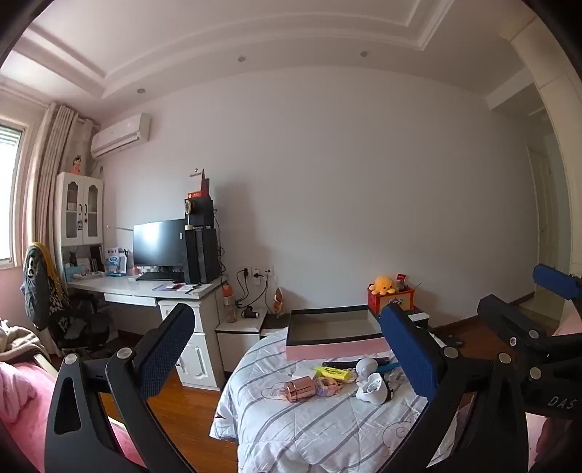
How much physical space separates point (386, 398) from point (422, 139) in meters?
2.018

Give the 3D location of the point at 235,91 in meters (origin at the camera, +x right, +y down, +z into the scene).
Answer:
(-0.447, -1.327, 1.672)

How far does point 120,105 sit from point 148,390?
277.0 centimetres

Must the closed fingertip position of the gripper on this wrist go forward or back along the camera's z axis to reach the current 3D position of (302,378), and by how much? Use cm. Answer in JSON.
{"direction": "forward", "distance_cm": 24.4}

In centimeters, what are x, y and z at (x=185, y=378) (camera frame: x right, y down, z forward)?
(-67.3, 94.1, 118.9)

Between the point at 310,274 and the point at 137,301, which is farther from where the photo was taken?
the point at 310,274

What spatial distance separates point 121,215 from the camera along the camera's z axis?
1749mm

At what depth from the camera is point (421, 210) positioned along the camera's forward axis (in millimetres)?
1591

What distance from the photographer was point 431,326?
159.2 cm

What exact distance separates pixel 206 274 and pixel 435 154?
2109 millimetres

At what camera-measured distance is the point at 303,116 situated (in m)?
1.641

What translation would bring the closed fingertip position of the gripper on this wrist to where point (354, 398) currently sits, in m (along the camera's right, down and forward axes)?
(0.134, 0.272, 0.206)

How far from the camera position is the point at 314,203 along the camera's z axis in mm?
1639

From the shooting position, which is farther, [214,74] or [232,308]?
[214,74]

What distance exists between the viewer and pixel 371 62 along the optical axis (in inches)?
57.74

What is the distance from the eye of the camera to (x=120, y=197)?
1750mm

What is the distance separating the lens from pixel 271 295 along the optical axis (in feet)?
5.434

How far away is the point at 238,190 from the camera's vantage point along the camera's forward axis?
167.2 centimetres

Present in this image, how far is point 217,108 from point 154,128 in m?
0.684

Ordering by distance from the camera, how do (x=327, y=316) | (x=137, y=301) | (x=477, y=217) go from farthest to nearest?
1. (x=477, y=217)
2. (x=137, y=301)
3. (x=327, y=316)

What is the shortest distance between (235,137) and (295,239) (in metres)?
0.965

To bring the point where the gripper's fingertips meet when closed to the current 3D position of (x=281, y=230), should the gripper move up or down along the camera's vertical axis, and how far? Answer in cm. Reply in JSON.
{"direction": "up", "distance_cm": 10.2}

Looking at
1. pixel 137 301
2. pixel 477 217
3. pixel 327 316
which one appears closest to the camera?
pixel 327 316

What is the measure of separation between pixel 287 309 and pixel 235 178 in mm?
1082

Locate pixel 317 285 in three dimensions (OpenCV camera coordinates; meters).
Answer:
(0.238, 0.347, 1.642)

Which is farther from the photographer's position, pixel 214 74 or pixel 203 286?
pixel 214 74

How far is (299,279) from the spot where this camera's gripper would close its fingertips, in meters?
1.546
